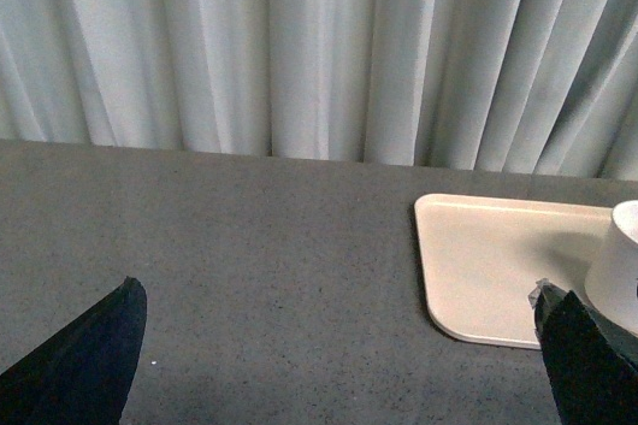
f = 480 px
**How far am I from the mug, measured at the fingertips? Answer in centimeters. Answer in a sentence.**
I estimate 37.3 cm.

